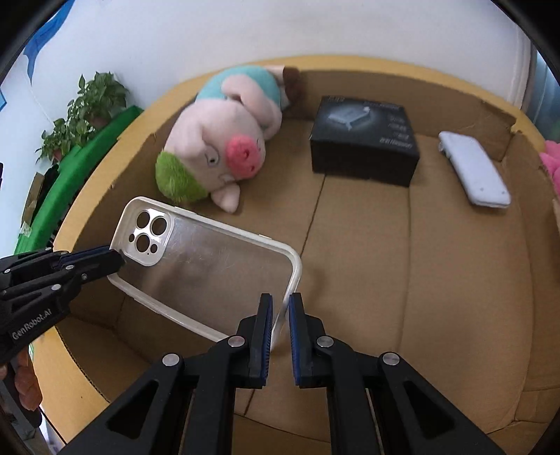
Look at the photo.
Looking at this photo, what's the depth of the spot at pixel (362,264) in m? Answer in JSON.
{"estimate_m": 0.15}
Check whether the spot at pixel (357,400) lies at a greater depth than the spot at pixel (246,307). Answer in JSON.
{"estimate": false}
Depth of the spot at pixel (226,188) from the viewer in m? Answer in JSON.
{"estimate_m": 0.20}
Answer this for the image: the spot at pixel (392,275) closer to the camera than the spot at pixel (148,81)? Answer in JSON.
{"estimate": true}
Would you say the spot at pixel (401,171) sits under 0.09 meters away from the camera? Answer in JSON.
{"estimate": false}
